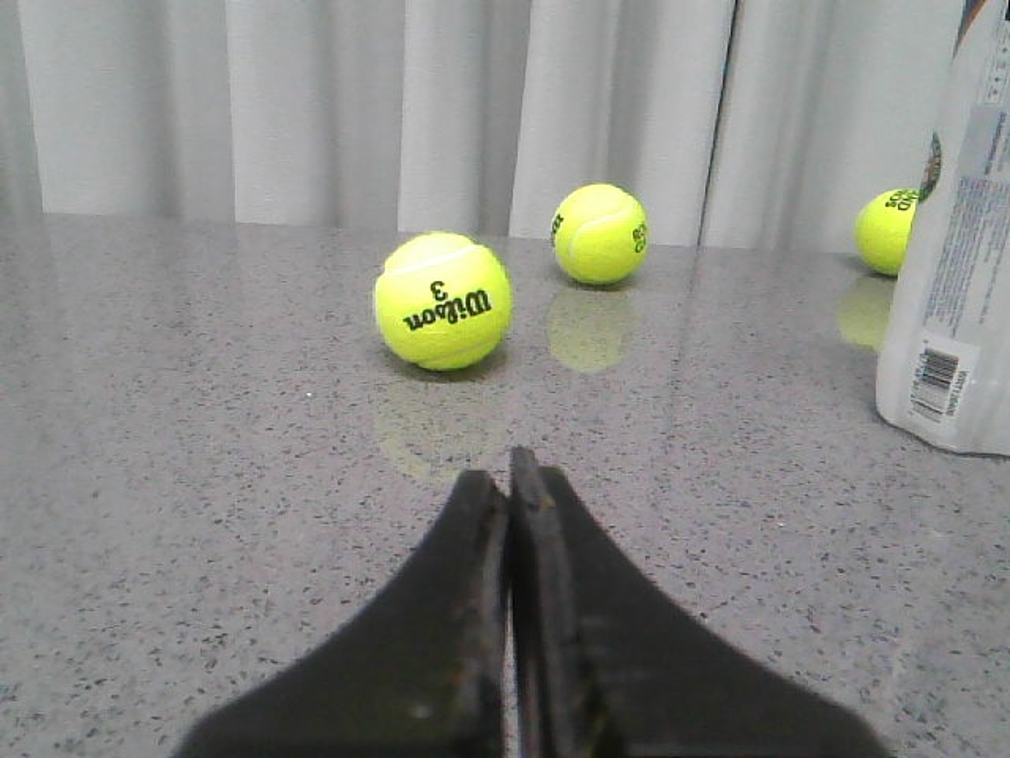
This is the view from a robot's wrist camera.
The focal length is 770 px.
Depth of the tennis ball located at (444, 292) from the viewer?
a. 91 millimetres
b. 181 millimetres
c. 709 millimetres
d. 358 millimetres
d
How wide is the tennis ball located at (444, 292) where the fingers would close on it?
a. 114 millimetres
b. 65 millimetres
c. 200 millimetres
b
